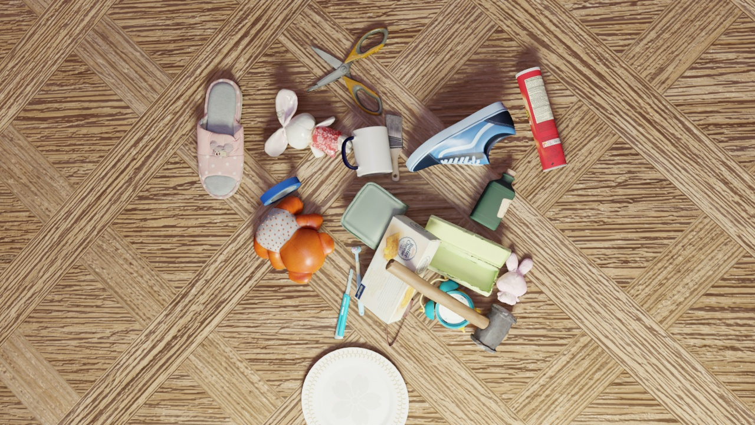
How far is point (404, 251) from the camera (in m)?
1.119
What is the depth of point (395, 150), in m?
1.198
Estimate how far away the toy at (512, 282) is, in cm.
116.3
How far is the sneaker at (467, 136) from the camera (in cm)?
113.1
